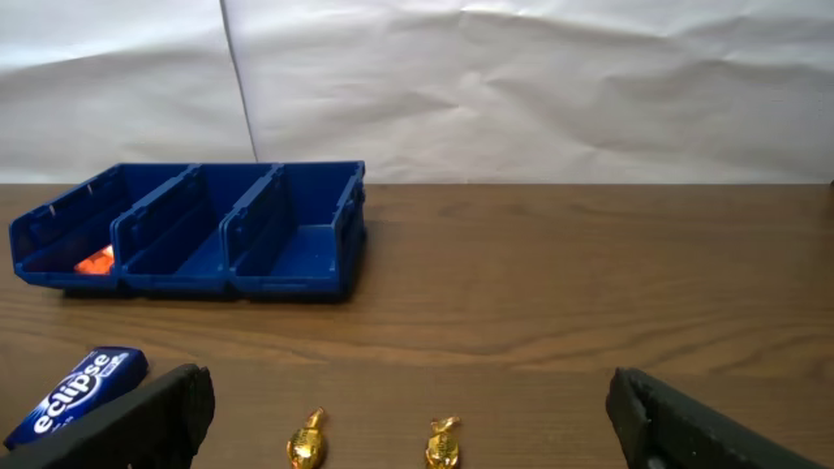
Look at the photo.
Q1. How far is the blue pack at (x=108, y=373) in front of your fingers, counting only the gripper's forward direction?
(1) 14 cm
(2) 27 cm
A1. 1

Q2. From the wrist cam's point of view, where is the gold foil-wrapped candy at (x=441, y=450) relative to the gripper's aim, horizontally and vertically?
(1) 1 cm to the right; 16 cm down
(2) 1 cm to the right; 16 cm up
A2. 1

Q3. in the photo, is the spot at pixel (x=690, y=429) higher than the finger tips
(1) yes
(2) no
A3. 2

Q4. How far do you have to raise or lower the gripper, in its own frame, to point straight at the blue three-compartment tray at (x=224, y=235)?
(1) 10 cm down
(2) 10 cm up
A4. 1

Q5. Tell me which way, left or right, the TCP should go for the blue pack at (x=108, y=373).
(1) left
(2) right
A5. 1

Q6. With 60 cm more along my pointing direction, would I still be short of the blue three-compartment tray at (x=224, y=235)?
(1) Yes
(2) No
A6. 2

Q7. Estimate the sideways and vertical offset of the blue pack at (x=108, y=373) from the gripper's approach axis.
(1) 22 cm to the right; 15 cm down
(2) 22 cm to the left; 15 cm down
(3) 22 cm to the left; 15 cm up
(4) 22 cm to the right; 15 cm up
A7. 2

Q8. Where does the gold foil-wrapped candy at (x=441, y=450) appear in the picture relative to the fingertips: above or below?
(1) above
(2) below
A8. 2

